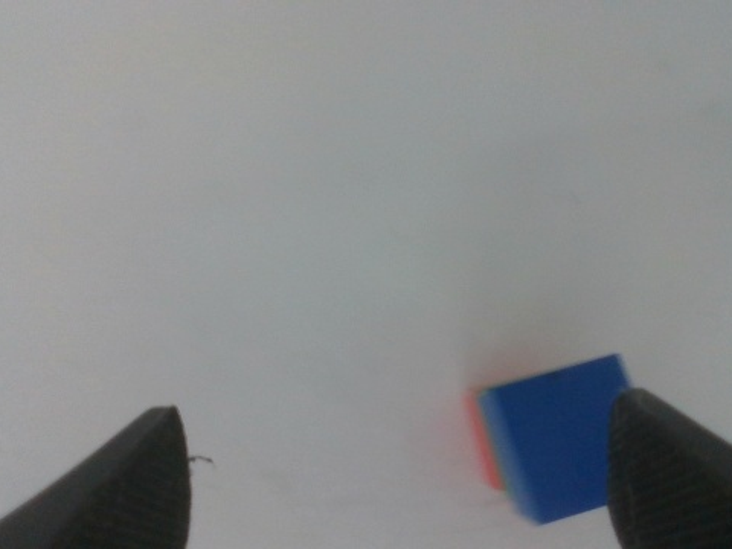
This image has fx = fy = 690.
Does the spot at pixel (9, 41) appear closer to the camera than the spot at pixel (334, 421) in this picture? no
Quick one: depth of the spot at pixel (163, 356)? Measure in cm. ~40.7 cm
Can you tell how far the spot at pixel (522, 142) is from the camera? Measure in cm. ~42.7 cm
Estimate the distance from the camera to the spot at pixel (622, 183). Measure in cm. ~41.8 cm
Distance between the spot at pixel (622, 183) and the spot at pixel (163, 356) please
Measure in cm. ~29.3 cm
